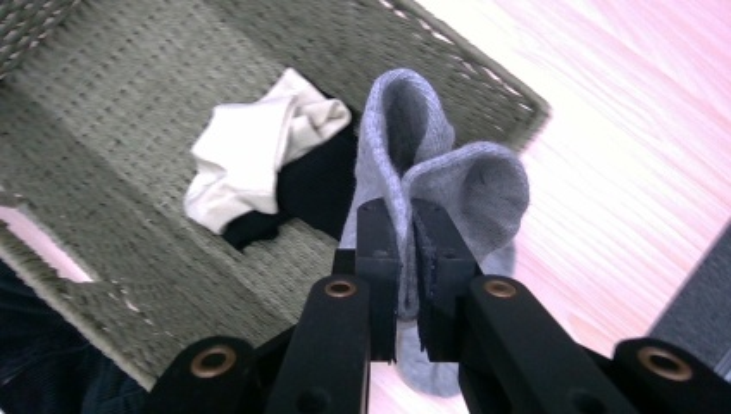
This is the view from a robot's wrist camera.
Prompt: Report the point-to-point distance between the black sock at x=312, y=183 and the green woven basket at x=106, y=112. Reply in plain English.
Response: From the black sock at x=312, y=183 to the green woven basket at x=106, y=112 it is 20.7 cm.

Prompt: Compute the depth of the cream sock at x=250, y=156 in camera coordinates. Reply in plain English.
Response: From the look of it, the cream sock at x=250, y=156 is 28.6 cm from the camera.

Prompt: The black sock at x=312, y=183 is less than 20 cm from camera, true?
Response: no

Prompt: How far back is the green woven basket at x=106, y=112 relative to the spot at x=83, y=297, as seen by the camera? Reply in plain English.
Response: The difference in camera distance, the green woven basket at x=106, y=112 minus the spot at x=83, y=297, is 11.6 cm.

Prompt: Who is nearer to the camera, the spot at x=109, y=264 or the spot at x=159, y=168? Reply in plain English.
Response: Looking at the spot at x=109, y=264 and the spot at x=159, y=168, the camera sits closer to the spot at x=109, y=264.

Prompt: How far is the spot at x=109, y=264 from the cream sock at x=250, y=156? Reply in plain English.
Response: Measured in 3D, the distance from the spot at x=109, y=264 to the cream sock at x=250, y=156 is 12.9 cm.

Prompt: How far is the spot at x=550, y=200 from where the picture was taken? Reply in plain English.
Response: The spot at x=550, y=200 has a depth from the camera of 32.5 cm.

